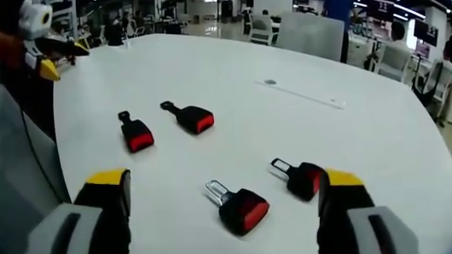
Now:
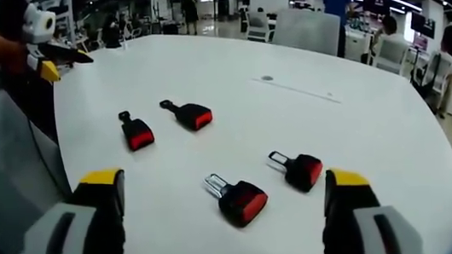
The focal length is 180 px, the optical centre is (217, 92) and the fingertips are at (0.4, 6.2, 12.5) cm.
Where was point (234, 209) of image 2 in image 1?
[234, 217]
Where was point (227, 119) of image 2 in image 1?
[228, 123]
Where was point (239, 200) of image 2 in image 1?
[240, 208]
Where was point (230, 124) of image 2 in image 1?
[232, 127]
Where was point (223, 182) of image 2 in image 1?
[224, 189]
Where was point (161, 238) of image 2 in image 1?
[160, 244]
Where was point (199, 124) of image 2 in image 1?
[200, 127]
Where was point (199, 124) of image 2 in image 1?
[201, 127]
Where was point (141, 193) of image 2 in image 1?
[141, 196]
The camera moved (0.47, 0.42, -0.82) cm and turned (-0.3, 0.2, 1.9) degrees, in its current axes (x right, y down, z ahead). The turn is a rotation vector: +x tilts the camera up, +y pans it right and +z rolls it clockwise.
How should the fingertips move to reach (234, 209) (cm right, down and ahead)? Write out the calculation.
Same point in image 1: (234, 217)
Lens distortion: too large to triangulate
Depth ≈ 17.4 cm
Right of the camera ≈ 1.9 cm
Down from the camera ≈ 13.3 cm
From the fingertips = (right, down, depth) - fingertips = (1.9, 13.3, 17.4) - (0.4, 6.2, 12.5) = (1.5, 7.1, 4.9) cm
Between the fingers? no
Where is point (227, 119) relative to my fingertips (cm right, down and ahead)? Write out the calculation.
Same point in image 1: (228, 123)
Lens distortion: small
Without the rotation = (228, 123) rotated by (0.3, -0.2, -1.9) degrees = (228, 122)
Parallax in y = 122 - 119 = 3 px, too small to triangulate
Depth ≈ 38.1 cm
Right of the camera = (x - centre x) · depth / focal length = (227 - 217) · 38.1 / 180 = 2.1 cm
Down from the camera = (y - centre y) · depth / focal length = (119 - 92) · 38.1 / 180 = 5.7 cm
From the fingertips = (right, down, depth) - fingertips = (2.1, 5.7, 38.1) - (0.4, 6.2, 12.5) = (1.7, -0.5, 25.6) cm
Between the fingers? no
